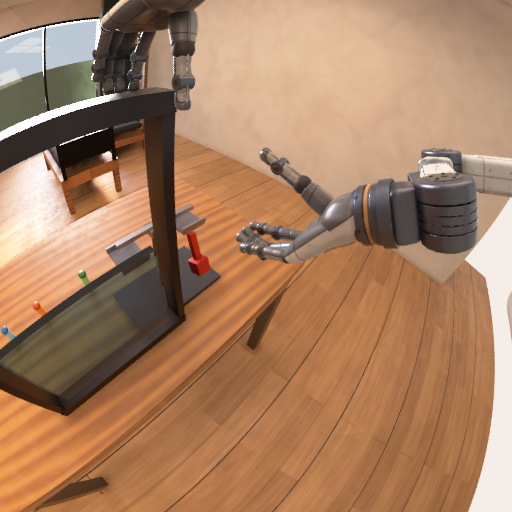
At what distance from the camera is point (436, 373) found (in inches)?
56.23

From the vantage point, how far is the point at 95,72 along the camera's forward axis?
16.0 centimetres

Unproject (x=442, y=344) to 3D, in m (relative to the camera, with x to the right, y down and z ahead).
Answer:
(1.754, 0.832, 1.642)

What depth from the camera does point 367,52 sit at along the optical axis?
1.517 metres

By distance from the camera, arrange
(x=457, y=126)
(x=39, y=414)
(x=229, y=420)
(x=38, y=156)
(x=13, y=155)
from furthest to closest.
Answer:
(x=38, y=156) > (x=457, y=126) > (x=229, y=420) > (x=39, y=414) > (x=13, y=155)

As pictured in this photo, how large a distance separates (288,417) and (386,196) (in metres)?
1.393

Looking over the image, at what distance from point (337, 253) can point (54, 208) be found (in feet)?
10.228

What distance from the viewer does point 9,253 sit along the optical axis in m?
1.428

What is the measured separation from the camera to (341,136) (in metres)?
2.214

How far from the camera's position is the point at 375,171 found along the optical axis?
2182mm

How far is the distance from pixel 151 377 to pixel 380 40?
2882 mm

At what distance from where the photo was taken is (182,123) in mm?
3560

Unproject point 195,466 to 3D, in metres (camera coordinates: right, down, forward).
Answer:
(-0.316, 1.099, 0.868)

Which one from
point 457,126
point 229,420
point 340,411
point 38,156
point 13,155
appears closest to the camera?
point 13,155

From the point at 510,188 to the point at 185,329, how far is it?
2.580 feet

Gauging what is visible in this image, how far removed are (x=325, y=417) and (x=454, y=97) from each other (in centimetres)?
276.5

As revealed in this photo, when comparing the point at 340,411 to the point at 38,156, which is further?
the point at 38,156

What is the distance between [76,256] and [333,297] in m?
1.752

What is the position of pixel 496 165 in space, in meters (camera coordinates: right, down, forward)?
(0.384, -0.145, 0.219)

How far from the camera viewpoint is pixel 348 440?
1063 mm

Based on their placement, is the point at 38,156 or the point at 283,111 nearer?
the point at 283,111

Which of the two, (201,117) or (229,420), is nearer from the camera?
(229,420)

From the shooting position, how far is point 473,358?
5.077 feet
